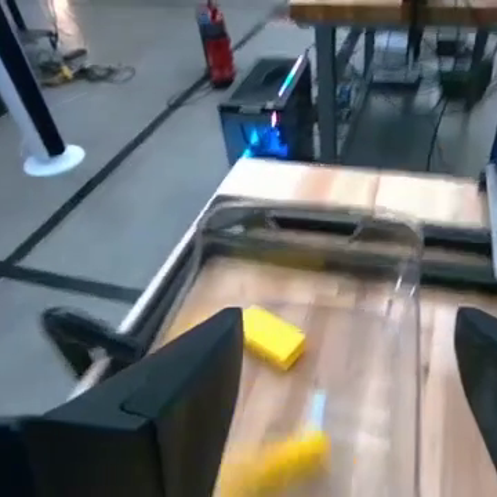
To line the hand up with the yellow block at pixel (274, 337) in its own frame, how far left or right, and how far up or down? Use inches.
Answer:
left: 1.7in, down: 5.2in
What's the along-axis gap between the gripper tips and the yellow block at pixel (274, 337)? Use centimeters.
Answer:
22.1cm
